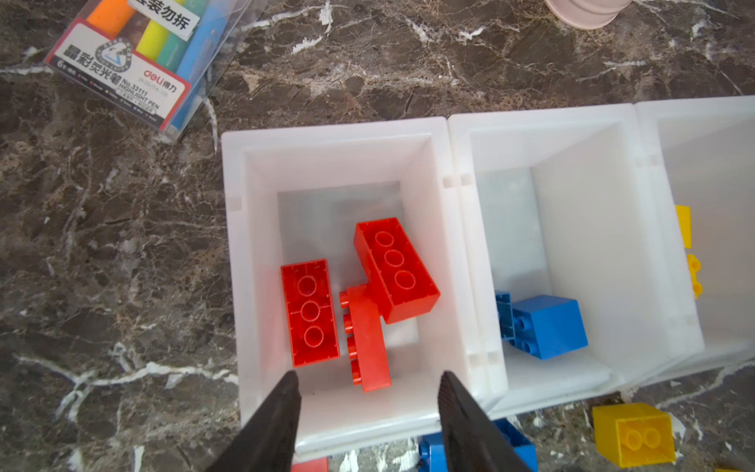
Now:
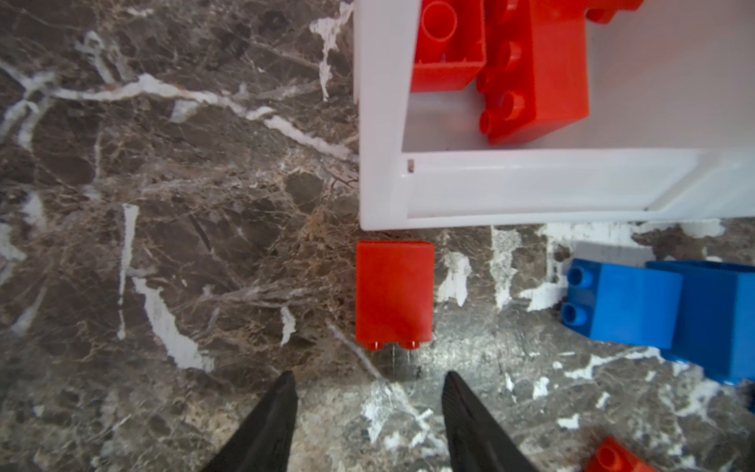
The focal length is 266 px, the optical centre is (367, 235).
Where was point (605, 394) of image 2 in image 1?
out of view
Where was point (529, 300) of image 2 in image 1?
[399, 464]
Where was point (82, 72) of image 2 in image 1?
[112, 368]
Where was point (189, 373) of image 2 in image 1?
out of view
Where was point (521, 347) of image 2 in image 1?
out of view
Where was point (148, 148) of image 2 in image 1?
[152, 408]
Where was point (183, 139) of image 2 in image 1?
[174, 399]
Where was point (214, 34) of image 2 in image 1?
[193, 333]
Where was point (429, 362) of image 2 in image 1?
out of view
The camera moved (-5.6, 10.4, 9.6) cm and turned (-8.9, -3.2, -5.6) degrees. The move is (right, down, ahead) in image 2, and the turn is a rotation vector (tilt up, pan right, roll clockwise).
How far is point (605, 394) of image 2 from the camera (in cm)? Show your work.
Match in image 1: out of view, so can't triangulate
Depth by eye ≈ 13.3 cm
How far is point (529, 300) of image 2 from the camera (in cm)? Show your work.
Match in image 1: (399, 464)
Lens distortion: small, but non-square pixels can throw off triangulation
Depth by eye ≈ 12.8 cm
